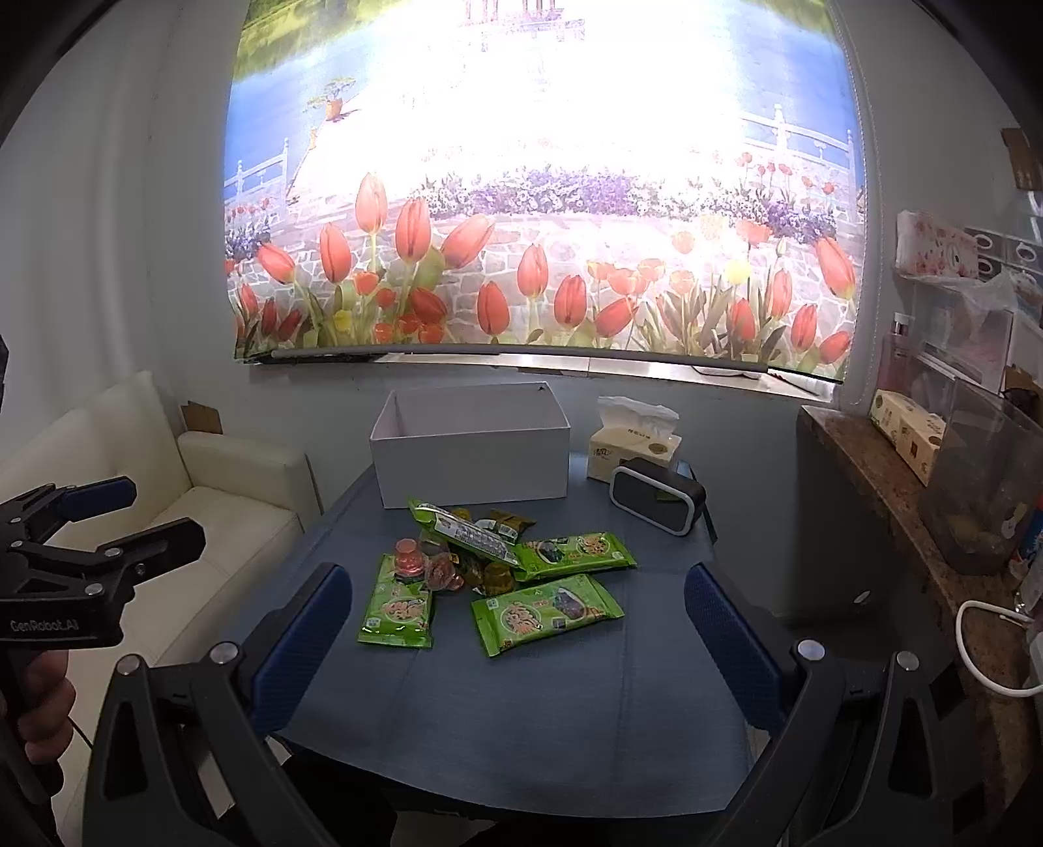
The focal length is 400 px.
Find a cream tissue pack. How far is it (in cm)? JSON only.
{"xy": [635, 427], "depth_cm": 61.8}
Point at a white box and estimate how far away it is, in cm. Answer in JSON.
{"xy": [450, 445], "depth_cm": 55.3}
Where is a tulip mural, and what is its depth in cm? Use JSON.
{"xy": [725, 251], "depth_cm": 57.3}
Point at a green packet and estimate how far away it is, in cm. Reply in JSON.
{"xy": [545, 610], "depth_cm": 40.7}
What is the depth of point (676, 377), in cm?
74.0
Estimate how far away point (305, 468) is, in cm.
103.6
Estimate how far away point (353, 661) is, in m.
0.353
